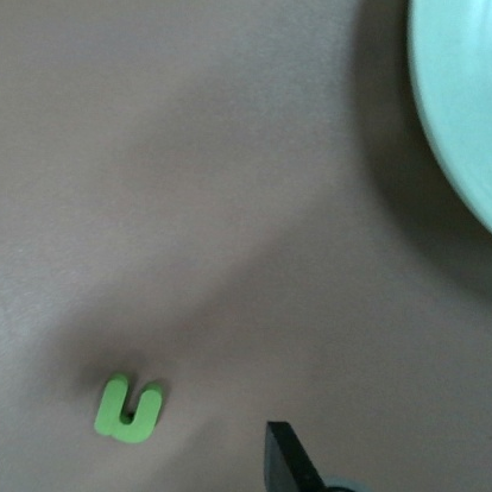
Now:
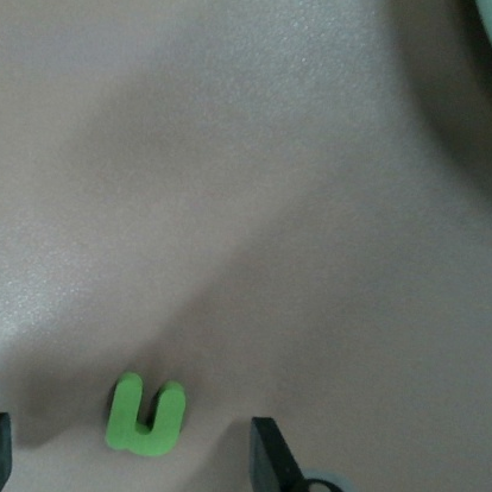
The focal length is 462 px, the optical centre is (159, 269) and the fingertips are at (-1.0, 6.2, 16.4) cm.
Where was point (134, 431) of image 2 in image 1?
[118, 421]
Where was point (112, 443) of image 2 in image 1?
[99, 430]
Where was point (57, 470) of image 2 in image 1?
[52, 448]
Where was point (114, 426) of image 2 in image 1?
[102, 415]
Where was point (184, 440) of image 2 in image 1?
[160, 431]
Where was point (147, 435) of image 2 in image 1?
[129, 425]
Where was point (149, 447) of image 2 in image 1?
[129, 435]
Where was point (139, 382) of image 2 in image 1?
[125, 381]
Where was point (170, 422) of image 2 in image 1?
[148, 416]
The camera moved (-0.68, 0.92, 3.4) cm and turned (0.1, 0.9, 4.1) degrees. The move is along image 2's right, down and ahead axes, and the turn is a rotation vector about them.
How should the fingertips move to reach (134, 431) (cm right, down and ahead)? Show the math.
Match in image 1: (118, 421)
Lens distortion: small
With the camera's turn undone = (118, 421) rotated by (-0.1, -0.9, -4.1) degrees = (122, 425)
Parallax in x = 122 - 134 = -12 px
Pixels from centre = 122 - 159 = -37 px
Depth = (focal length × move right - pixels from centre × move ahead) / parallax = (462 × (-0.68) - (-37) × 3.4) / (-12) = (-314.16 - (-125.8)) / (-12) = -188.36 / (-12) = 15.7 cm
Right of the camera = (x - centre x) × depth / focal length = (134 - 159) × 15.7 / 462 = -0.8 cm
Down from the camera = (y - centre y) × depth / focal length = (431 - 269) × 15.7 / 462 = 5.5 cm
From the fingertips = (right, down, depth) - fingertips = (-0.8, 5.5, 15.7) - (-1.0, 6.2, 16.4) = (0.2, -0.7, -0.7) cm
Is that point where the fingertips would close? yes
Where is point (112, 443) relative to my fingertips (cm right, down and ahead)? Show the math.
Match in image 1: (99, 430)
Lens distortion: small
With the camera's turn undone = (99, 430) rotated by (-0.1, -0.9, -4.1) degrees = (103, 435)
Parallax in x = 103 - 112 = -9 px, too small to triangulate
Depth by eye ≈ 15.1 cm
Right of the camera = (x - centre x) × depth / focal length = (112 - 159) × 15.1 / 462 = -1.5 cm
Down from the camera = (y - centre y) × depth / focal length = (443 - 269) × 15.1 / 462 = 5.7 cm
From the fingertips = (right, down, depth) - fingertips = (-1.5, 5.7, 15.1) - (-1.0, 6.2, 16.4) = (-0.5, -0.5, -1.3) cm
Is that point where the fingertips would close? yes
